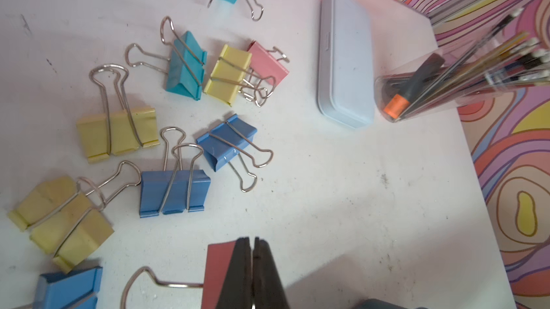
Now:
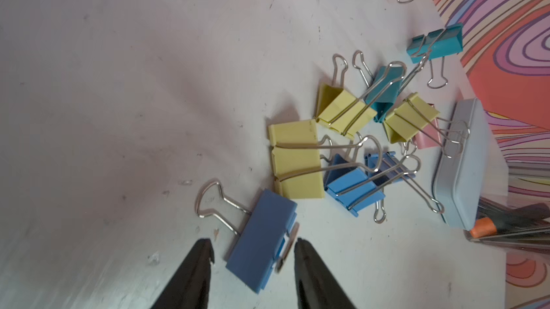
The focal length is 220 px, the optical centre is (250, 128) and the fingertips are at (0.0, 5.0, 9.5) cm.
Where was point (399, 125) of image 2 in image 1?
[220, 89]
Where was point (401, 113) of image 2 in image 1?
[218, 74]
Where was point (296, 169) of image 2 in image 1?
[63, 235]
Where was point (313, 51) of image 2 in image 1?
[55, 91]
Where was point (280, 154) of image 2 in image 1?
[40, 230]
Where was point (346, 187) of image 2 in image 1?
[161, 196]
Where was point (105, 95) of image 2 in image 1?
out of view
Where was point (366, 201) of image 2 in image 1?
[200, 189]
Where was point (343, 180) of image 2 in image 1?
[148, 194]
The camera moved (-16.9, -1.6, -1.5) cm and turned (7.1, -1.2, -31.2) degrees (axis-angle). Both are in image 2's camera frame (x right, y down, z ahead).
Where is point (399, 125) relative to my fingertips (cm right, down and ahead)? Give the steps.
Match in image 1: (220, 89)
Lens distortion: small
Without the rotation = (220, 89) rotated by (-7.1, 1.2, 31.2) degrees = (242, 107)
Shift in x = 242 − 399 = -157 px
Pixels from centre = 242 − 250 = -8 px
Depth = (focal length × move right − pixels from centre × move ahead) / shift = (220 × (-16.9) − (-8) × (-1.5)) / (-157) = (-3718 − 12) / (-157) = -3730 / (-157) = 23.8 cm
Right of the camera = (x − centre x) × depth / focal length = (399 − 250) × 23.8 / 220 = 16.1 cm
Down from the camera = (y − centre y) × depth / focal length = (125 − 128) × 23.8 / 220 = -0.3 cm
From the fingertips = (right, down, depth) − fingertips = (16.1, -0.3, 23.8) − (0.0, 5.0, 9.5) = (16.1, -5.3, 14.3) cm
Between the fingers? no
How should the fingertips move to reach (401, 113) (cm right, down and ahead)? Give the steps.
Match in image 1: (218, 74)
Lens distortion: small
Without the rotation = (218, 74) rotated by (-7.1, 1.2, 31.2) degrees = (248, 94)
Shift in x = 248 − 401 = -153 px
Pixels from centre = 248 − 250 = -2 px
Depth = (focal length × move right − pixels from centre × move ahead) / shift = (220 × (-16.9) − (-2) × (-1.5)) / (-153) = (-3718 − 3) / (-153) = -3721 / (-153) = 24.3 cm
Right of the camera = (x − centre x) × depth / focal length = (401 − 250) × 24.3 / 220 = 16.7 cm
Down from the camera = (y − centre y) × depth / focal length = (113 − 128) × 24.3 / 220 = -1.7 cm
From the fingertips = (right, down, depth) − fingertips = (16.7, -1.7, 24.3) − (0.0, 5.0, 9.5) = (16.7, -6.7, 14.8) cm
Between the fingers? no
